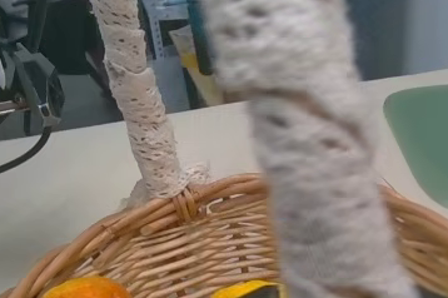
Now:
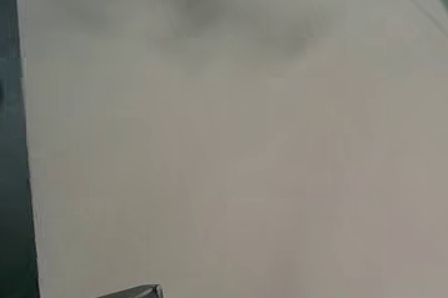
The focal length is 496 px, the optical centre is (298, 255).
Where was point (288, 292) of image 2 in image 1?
out of view
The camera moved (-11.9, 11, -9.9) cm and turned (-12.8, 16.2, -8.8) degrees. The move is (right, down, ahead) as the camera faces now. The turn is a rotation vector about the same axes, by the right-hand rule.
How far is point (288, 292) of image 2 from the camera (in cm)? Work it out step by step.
In image 1: out of view, so can't triangulate
Estimated depth ≈ 25.9 cm
